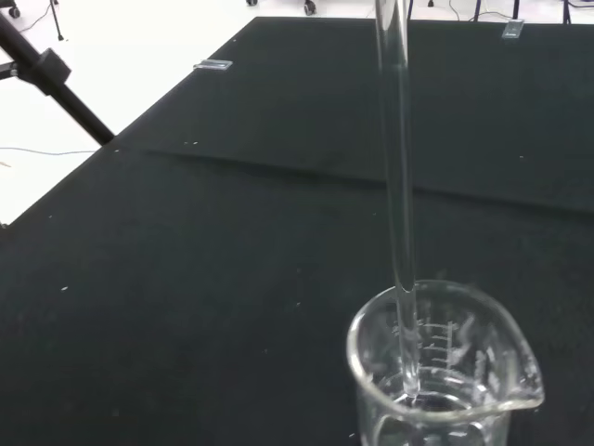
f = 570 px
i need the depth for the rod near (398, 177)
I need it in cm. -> 46.5cm
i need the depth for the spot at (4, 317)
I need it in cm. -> 40.7cm
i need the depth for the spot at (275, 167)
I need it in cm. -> 50.5cm
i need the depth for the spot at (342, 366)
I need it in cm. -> 33.9cm
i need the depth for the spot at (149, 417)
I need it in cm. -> 32.9cm
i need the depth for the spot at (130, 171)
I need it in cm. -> 53.1cm
